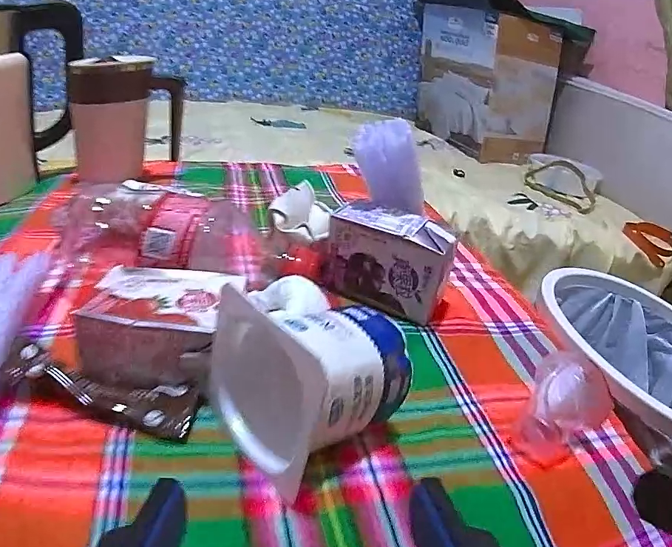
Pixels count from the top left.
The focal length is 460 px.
Input: Point (x=335, y=115) vs point (x=538, y=525): is the first one farther from the camera?
Output: Yes
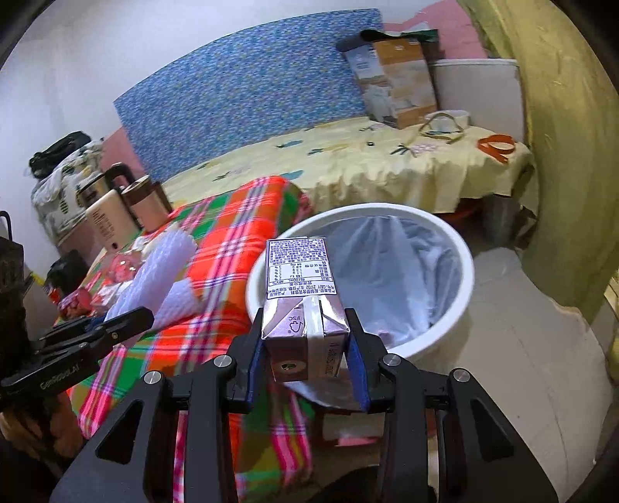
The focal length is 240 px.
Input: Point (x=250, y=377) vs point (x=313, y=103): is the first one farther from the camera?
Output: No
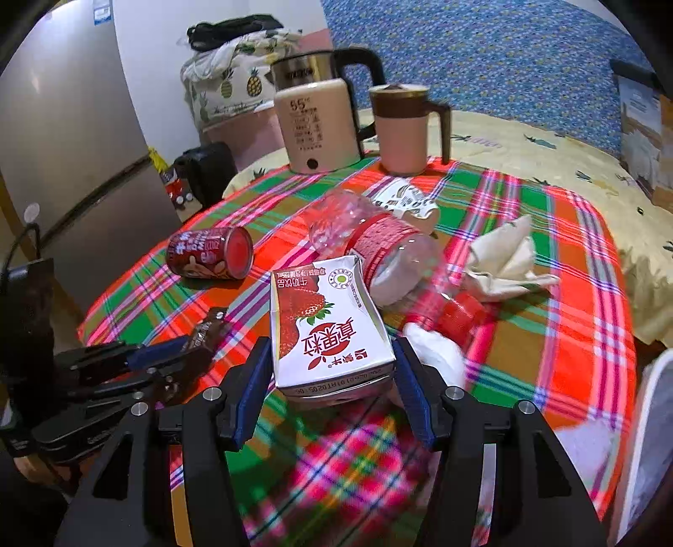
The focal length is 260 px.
Input: Point (x=233, y=398) vs point (x=173, y=122): is the first one farther from the camera?
Output: No
